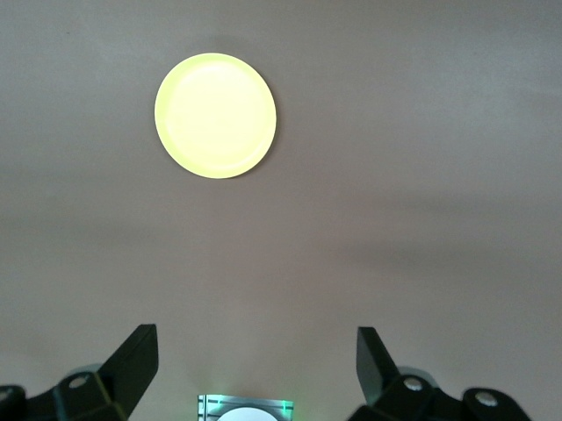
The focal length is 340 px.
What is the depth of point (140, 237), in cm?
59.1
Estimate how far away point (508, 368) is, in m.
0.654
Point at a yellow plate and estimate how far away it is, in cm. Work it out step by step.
Pixel: (215, 117)
Edge pixels: (187, 59), (243, 172)
Size in the image = sqrt((243 - 187)**2 + (172 - 59)**2) = 126 px
Physical size ~ 18.5 cm
Depth = focal length * physical size / size in the image = 340 * 18.5 / 126 = 49.9 cm
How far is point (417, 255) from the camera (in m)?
0.591
